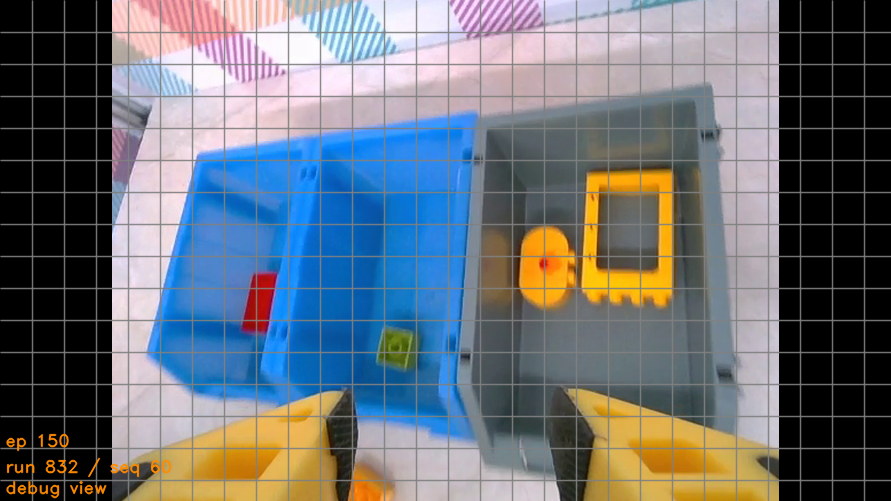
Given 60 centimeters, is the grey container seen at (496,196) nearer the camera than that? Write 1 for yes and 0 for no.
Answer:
1
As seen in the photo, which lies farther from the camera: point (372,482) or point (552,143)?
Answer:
Point (372,482).
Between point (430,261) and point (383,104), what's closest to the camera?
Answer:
Point (430,261).
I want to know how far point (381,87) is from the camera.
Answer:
53.3 centimeters.
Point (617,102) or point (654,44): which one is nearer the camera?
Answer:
Point (617,102).
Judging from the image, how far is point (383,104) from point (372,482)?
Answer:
39.5 centimeters.
